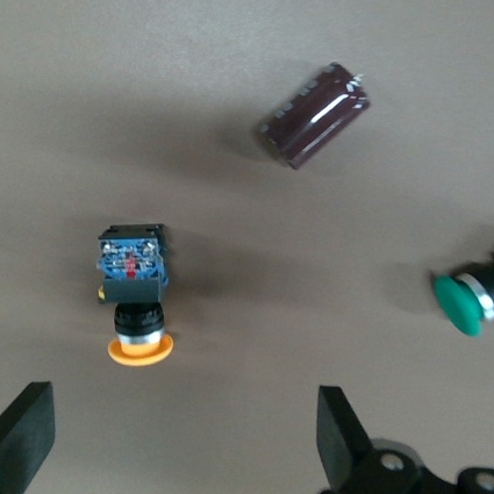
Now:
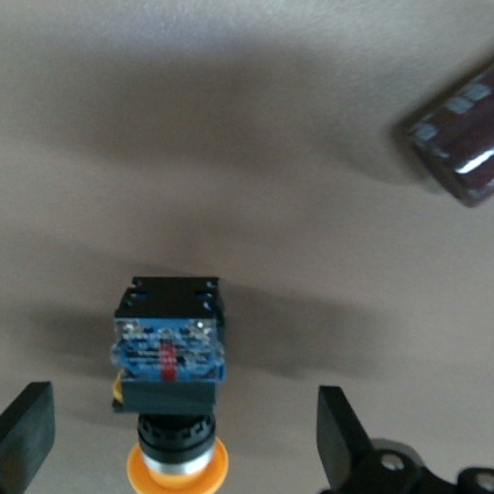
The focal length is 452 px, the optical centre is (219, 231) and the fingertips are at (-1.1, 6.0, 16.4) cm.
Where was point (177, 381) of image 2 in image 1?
[136, 279]
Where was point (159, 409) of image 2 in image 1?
[126, 299]
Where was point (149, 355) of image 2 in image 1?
[119, 262]
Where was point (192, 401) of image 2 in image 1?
[145, 293]
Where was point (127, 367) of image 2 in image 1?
[106, 272]
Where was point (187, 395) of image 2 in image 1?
[142, 289]
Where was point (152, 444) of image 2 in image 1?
[123, 324]
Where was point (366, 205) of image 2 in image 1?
[243, 174]
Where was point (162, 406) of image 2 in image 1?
[128, 297]
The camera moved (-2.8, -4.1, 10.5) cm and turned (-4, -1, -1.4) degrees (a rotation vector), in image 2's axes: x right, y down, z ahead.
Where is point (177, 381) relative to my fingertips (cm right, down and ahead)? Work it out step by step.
Match in image 1: (136, 279)
Lens distortion: small
Corrected for the turn = (136, 279) rotated by (4, 1, 1.4) degrees = (144, 245)
Shift in y = 245 − 381 = -136 px
Pixels from centre = 245 − 231 = 14 px
Depth = (focal length × move down − pixels from centre × move ahead) ÷ shift = (452 × (-4.1) − 14 × 10.5) ÷ (-136) = (-1853.2 − 147) ÷ (-136) = -2000.2 ÷ (-136) = 14.7 cm
Right of the camera = (x − centre x) × depth ÷ focal length = (177 − 219) × 14.7 ÷ 452 = -1.4 cm
Down from the camera = (y − centre y) × depth ÷ focal length = (381 − 231) × 14.7 ÷ 452 = 4.9 cm
From the fingertips = (right, down, depth) − fingertips = (-1.4, 4.9, 14.7) − (-1.1, 6.0, 16.4) = (-0.3, -1.1, -1.7) cm
Would closing now pinch that exact spot? maybe
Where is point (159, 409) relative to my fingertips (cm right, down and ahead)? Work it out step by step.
Match in image 1: (126, 299)
Lens distortion: small
Corrected for the turn = (126, 299) rotated by (4, 1, 1.4) degrees = (134, 265)
Shift in y = 265 − 409 = -144 px
Pixels from centre = 265 − 231 = 34 px
Depth = (focal length × move down − pixels from centre × move ahead) ÷ shift = (452 × (-4.1) − 34 × 10.5) ÷ (-144) = (-1853.2 − 357) ÷ (-144) = -2210.2 ÷ (-144) = 15.3 cm
Right of the camera = (x − centre x) × depth ÷ focal length = (159 − 219) × 15.3 ÷ 452 = -2.0 cm
Down from the camera = (y − centre y) × depth ÷ focal length = (409 − 231) × 15.3 ÷ 452 = 6.0 cm
From the fingertips = (right, down, depth) − fingertips = (-2.0, 6.0, 15.3) − (-1.1, 6.0, 16.4) = (-0.9, 0.0, -1.1) cm
Would closing now pinch that exact spot? yes
